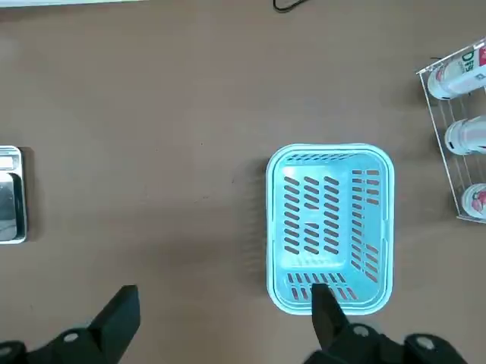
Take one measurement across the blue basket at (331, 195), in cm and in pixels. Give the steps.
True span ≈ 19.8 cm
Opposite edges: (267, 229), (392, 229)
Span in pixels = 392 - 267 = 125 px
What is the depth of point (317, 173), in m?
0.609
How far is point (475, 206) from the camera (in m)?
0.541
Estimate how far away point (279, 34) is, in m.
0.604
